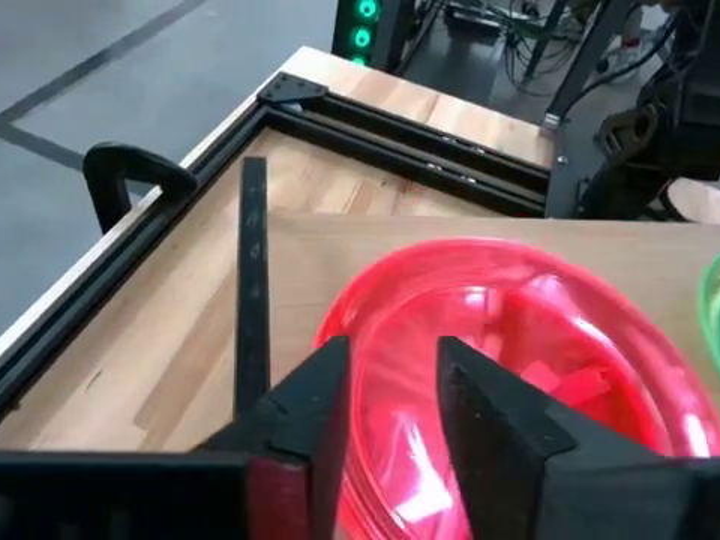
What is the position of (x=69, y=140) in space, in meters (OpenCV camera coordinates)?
(-1.011, -0.452, 1.672)

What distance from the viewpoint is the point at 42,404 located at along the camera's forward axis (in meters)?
0.306

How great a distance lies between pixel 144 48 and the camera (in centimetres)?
209.4

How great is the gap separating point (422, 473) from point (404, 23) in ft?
5.729

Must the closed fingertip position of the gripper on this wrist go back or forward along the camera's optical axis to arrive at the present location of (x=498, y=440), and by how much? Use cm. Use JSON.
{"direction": "back", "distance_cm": 3.9}

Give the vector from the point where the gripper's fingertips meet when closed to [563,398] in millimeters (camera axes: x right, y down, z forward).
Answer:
(70, 30, 79)

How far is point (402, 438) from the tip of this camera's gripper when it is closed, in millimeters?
68

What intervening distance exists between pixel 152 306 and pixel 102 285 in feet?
0.123

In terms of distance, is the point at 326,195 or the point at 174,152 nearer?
the point at 326,195

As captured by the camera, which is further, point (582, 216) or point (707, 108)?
point (582, 216)

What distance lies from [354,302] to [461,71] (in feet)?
7.068

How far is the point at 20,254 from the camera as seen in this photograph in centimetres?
135.4

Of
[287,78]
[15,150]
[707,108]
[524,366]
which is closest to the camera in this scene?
[524,366]

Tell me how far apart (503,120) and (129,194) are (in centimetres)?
43.5

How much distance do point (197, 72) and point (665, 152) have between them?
203.9 centimetres

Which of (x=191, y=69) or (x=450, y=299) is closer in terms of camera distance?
(x=450, y=299)

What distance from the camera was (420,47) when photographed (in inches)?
84.80

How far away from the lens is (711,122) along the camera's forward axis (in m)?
0.357

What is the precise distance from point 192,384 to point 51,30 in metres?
2.395

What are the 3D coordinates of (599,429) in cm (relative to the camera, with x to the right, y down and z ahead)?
(3.2, 2.1, 6.5)

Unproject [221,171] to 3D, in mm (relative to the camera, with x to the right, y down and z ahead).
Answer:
(-132, -93, 461)

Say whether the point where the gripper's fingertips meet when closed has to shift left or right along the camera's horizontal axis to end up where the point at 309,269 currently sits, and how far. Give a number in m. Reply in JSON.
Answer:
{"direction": "left", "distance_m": 0.031}

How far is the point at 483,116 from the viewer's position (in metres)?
0.601

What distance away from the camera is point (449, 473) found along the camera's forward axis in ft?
0.531

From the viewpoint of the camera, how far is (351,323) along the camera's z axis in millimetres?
185

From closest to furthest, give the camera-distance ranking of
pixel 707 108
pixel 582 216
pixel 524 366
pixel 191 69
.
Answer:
pixel 524 366
pixel 707 108
pixel 582 216
pixel 191 69

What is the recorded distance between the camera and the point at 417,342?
188mm
